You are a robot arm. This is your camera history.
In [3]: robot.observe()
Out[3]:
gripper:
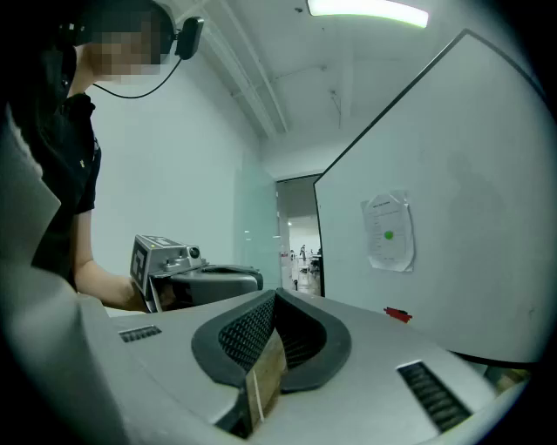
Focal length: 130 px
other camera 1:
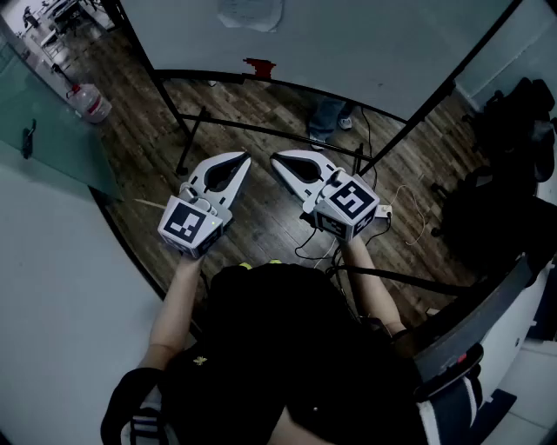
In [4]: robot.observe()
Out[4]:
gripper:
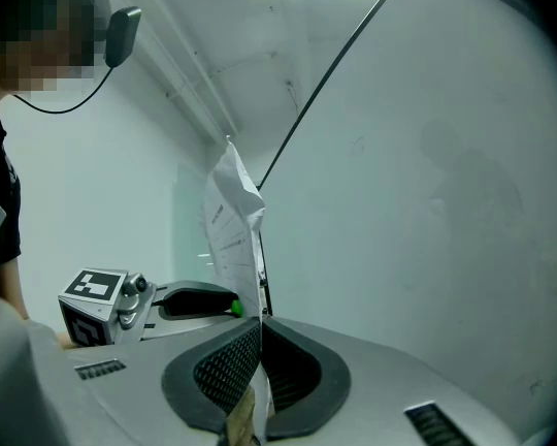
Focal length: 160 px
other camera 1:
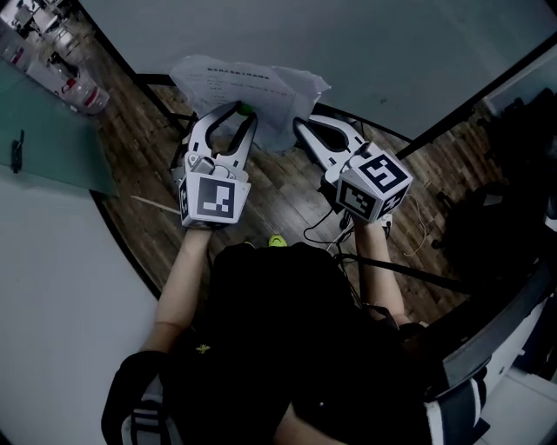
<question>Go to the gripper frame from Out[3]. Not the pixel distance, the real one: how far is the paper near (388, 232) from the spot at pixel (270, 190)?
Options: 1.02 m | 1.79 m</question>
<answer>1.79 m</answer>
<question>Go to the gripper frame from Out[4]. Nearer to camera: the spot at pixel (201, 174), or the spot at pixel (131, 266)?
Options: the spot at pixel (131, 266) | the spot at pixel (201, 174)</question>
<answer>the spot at pixel (131, 266)</answer>
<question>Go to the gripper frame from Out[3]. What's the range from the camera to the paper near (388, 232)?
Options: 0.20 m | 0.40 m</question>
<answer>0.40 m</answer>
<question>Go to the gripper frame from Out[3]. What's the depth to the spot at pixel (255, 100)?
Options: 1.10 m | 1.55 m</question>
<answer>1.55 m</answer>
